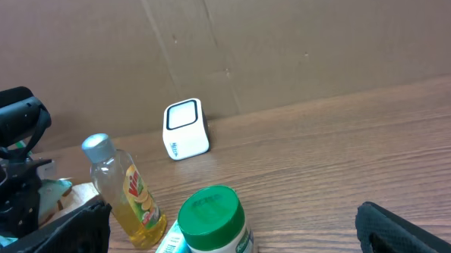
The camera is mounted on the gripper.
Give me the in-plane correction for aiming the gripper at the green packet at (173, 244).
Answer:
Left 2.8 inches, then down 6.3 inches.
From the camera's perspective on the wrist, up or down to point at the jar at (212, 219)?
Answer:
Down.
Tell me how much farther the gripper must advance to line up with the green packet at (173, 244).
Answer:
~4.5 inches.
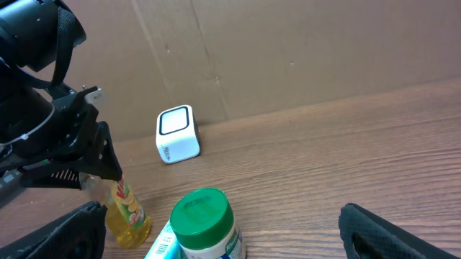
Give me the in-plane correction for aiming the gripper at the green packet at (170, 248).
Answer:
Left 2.6 inches, then down 6.3 inches.
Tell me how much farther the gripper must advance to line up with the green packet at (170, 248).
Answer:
~4.3 inches.
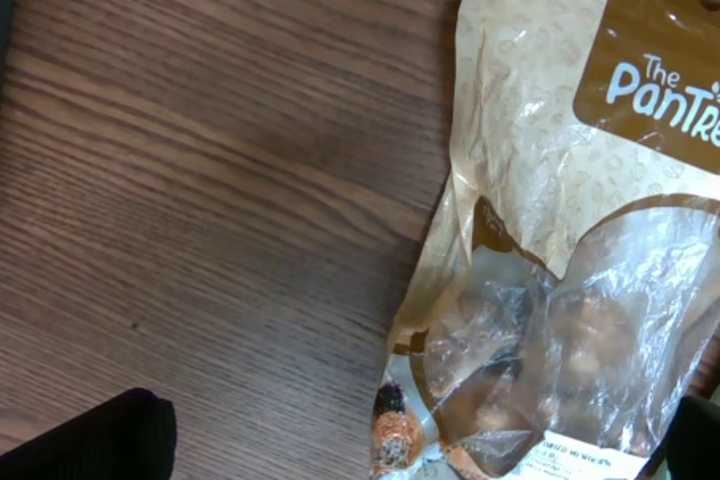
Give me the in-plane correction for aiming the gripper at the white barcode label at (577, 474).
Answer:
Right 2.4 inches, then down 3.4 inches.
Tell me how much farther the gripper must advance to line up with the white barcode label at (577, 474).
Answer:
~2.4 inches.
